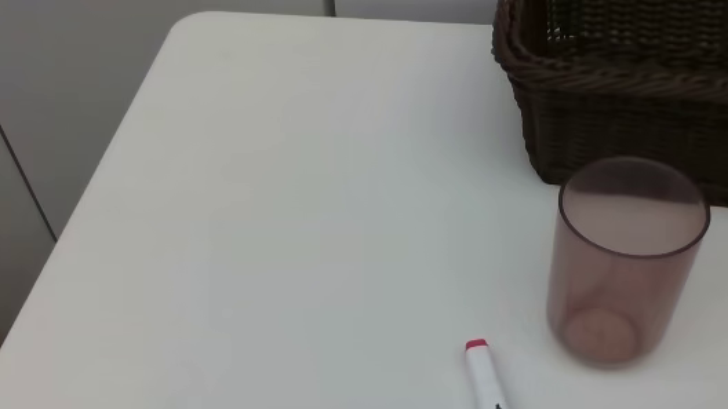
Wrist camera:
- What is the maximum extent of the cup?
- Roughly 9.9 cm at its longest.
- How wide is the cup where the fingers would close on it?
- Somewhere near 5.8 cm.
- distance camera the cup
- That's 34.3 cm.
